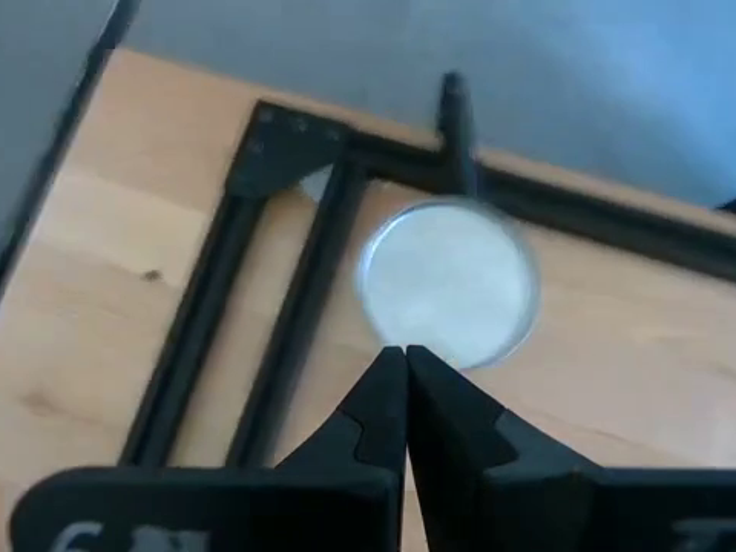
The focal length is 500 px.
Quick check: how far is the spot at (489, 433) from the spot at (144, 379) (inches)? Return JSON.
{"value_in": 10.5}
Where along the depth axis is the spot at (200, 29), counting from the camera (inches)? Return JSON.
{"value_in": 50.0}
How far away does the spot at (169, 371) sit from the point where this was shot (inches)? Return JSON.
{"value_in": 10.6}
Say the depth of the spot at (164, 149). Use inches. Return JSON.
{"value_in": 12.3}
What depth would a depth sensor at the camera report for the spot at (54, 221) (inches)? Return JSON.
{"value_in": 12.1}
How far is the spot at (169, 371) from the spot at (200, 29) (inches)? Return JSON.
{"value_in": 49.6}
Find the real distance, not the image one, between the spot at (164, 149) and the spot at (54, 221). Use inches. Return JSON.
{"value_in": 3.3}
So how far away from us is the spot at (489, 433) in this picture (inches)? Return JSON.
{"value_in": 2.6}
